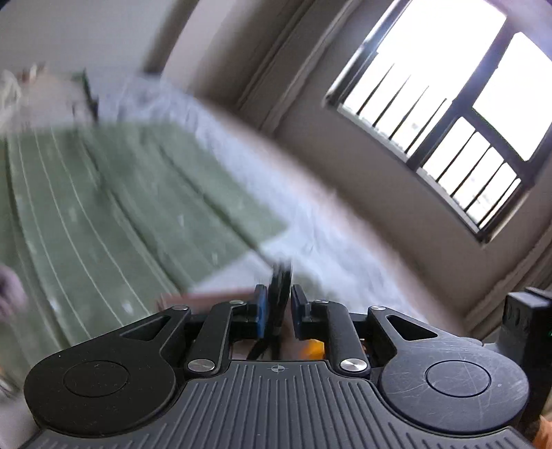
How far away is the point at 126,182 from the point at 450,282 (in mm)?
1690

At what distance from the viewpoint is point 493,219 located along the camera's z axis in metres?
1.148

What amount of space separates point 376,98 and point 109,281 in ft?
5.346

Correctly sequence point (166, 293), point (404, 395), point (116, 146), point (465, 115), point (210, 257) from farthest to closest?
1. point (465, 115)
2. point (116, 146)
3. point (210, 257)
4. point (166, 293)
5. point (404, 395)

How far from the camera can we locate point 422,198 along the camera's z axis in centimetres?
132.2

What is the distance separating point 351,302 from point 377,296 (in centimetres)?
11.5

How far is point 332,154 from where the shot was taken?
5.029 feet

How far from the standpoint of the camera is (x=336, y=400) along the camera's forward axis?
4.9cm

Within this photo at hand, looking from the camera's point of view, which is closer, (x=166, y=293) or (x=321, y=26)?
(x=166, y=293)

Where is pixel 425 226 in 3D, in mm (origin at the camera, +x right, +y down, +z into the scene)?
(878, -5, 1349)

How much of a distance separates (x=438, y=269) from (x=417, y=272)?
16.9cm

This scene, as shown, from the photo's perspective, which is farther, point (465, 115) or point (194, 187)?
point (465, 115)

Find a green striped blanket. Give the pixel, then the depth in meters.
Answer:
(103, 193), 0.391 meters

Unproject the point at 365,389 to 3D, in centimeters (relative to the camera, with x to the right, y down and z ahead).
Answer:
(2.2, 3.9, 5.1)

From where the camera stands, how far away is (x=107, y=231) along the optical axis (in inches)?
13.67

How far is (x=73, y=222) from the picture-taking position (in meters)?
0.317

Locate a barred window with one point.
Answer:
[448, 114]

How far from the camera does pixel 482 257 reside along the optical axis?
3.885ft

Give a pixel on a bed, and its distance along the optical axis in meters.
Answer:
(344,241), 0.748 meters

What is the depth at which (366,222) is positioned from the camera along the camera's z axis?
138.3cm
